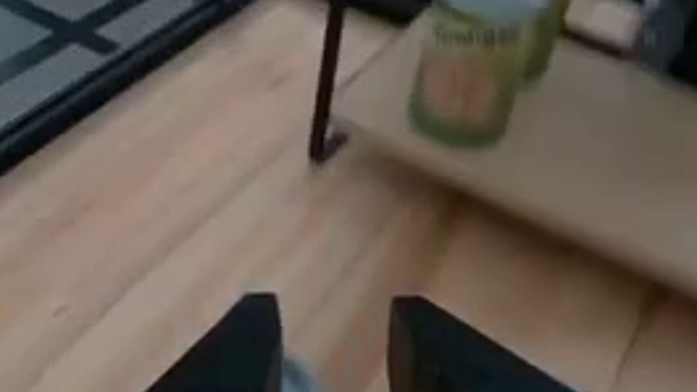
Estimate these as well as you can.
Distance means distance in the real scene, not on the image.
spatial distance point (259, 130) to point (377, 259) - 5.8 inches
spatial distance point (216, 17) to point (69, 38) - 67.5 inches
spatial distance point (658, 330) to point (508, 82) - 6.8 inches
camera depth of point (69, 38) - 89.8 inches
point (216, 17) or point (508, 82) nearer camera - point (508, 82)
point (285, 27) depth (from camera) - 28.9 inches
